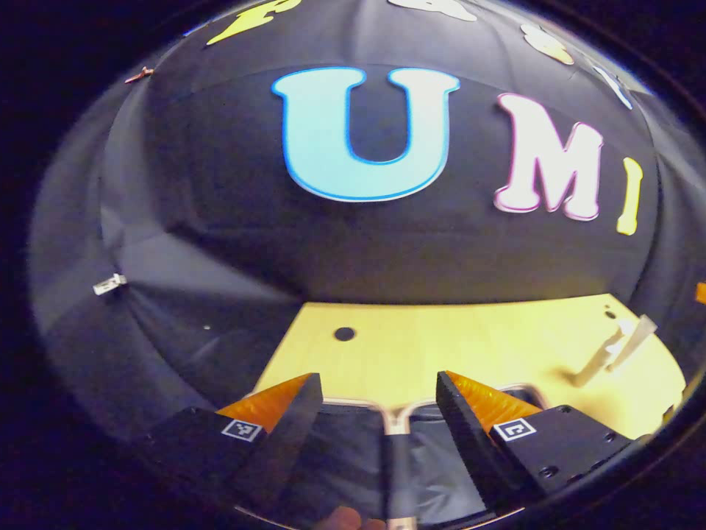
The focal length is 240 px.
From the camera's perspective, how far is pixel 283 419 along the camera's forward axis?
0.082 metres

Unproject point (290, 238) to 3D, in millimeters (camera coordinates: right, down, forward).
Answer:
(-130, -63, 471)

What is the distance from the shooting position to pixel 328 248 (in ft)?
1.578

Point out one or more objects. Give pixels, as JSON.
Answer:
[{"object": "light wooden tabletop", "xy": [468, 346]}, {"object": "black cloth back wall", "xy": [364, 243]}]

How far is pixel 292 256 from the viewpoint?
50.4cm

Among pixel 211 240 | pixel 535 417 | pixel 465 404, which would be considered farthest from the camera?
pixel 211 240

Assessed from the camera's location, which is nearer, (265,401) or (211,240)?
(265,401)

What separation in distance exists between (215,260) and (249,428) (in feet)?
1.801

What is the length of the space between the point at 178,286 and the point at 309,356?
0.369 m

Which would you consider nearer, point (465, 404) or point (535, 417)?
point (535, 417)

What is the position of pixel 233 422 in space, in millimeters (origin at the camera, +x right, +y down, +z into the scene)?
(-54, 74, 69)

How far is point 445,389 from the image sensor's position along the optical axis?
110 mm

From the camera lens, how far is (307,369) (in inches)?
16.97

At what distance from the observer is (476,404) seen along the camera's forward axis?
84 millimetres

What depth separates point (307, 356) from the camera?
1.524ft

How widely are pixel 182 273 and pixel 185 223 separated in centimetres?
13.4

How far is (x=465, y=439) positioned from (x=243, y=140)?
1.656ft

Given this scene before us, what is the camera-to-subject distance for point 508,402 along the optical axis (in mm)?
78
